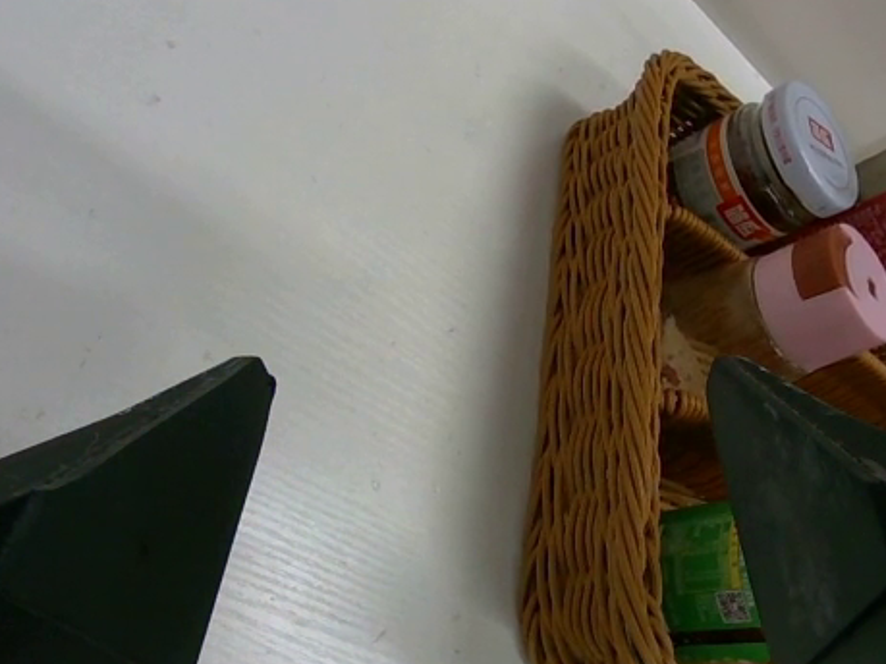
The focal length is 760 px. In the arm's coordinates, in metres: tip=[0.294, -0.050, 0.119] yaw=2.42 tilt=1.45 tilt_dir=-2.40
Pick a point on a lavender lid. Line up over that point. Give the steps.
Lavender lid: at (803, 143)
Where the gripper would land: (254, 486)
Offset right in the image ≈ 0.163 m
Offset up in the image ≈ 0.149 m
Image right, in the arm's axes = (cos(yaw), sin(yaw)) = (cos(2.42), sin(2.42)) = (-0.751, 0.661)
Image up, in the arm's axes = (-sin(yaw), cos(yaw)) = (-0.661, -0.751)
Move = offset right * image right + offset up * image up = 0.163 * (-0.751, 0.661) + 0.149 * (-0.661, -0.751) = (-0.221, -0.004) m
New position = tip + move = (0.294, -0.050) + (-0.221, -0.004) = (0.073, -0.054) m
Length of the move = sqrt((-0.221)^2 + (-0.004)^2) = 0.221 m
Lined up to begin with (within 0.02 m)? 0.221 >= 0.02, so no
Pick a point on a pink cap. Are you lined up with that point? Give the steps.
Pink cap: at (830, 296)
Where the gripper would land: (254, 486)
Offset right in the image ≈ 0.145 m
Offset up in the image ≈ 0.068 m
Image right, in the arm's axes = (cos(yaw), sin(yaw)) = (cos(2.42), sin(2.42)) = (-0.751, 0.661)
Image up, in the arm's axes = (-sin(yaw), cos(yaw)) = (-0.661, -0.751)
Move = offset right * image right + offset up * image up = 0.145 * (-0.751, 0.661) + 0.068 * (-0.661, -0.751) = (-0.154, 0.045) m
New position = tip + move = (0.294, -0.050) + (-0.154, 0.045) = (0.140, -0.005) m
Length of the move = sqrt((-0.154)^2 + 0.045^2) = 0.160 m
Lined up (within 0.02 m)? 0.160 >= 0.02, so no
